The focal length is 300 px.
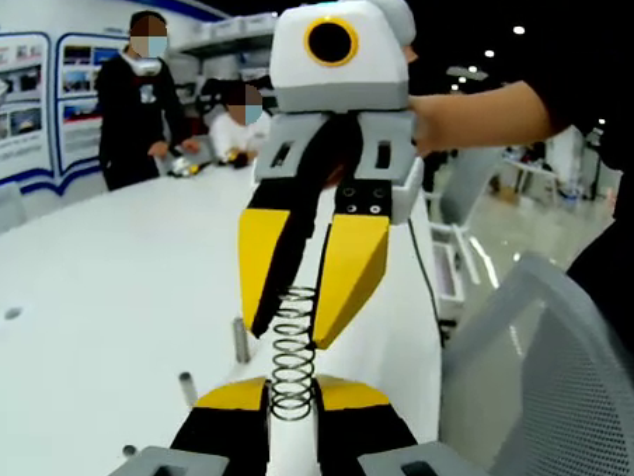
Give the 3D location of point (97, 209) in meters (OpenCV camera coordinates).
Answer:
(-0.711, -0.094, 0.777)

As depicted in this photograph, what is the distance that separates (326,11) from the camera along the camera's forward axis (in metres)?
0.117

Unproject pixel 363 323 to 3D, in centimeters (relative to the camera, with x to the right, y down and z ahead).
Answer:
(6.4, 11.3, 38.3)

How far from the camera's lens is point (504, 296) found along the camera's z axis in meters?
0.282

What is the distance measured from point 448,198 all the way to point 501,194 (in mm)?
4381

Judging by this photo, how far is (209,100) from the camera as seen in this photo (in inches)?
93.02

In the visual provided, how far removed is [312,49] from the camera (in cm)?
13.0

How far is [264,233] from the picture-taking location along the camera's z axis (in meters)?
0.108

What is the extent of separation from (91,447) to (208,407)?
0.231 metres

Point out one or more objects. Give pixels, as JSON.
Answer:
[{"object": "spring", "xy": [293, 358]}]

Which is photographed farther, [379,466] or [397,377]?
[397,377]

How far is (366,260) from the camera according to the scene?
96mm

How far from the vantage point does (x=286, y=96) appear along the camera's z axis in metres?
0.156

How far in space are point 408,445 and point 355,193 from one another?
89 millimetres

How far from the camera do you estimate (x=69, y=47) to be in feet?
4.083

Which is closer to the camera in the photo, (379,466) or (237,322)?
(379,466)

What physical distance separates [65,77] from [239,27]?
1.535 meters

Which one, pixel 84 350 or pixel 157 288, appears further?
pixel 157 288
